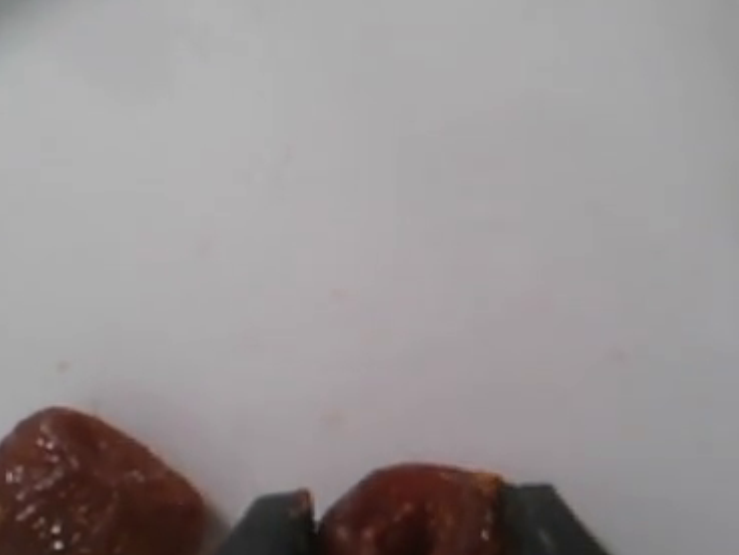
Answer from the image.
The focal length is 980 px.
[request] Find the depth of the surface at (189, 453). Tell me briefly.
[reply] The surface at (189, 453) lies at roughly 13.7 cm from the camera.
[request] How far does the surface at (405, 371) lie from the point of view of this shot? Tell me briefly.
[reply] From where the picture was taken, the surface at (405, 371) is about 12.8 cm away.
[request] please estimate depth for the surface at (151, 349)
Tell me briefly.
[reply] Relative to the camera, the surface at (151, 349) sits at a depth of 13.7 cm.
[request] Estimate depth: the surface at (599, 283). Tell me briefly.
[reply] The depth of the surface at (599, 283) is 12.1 cm.
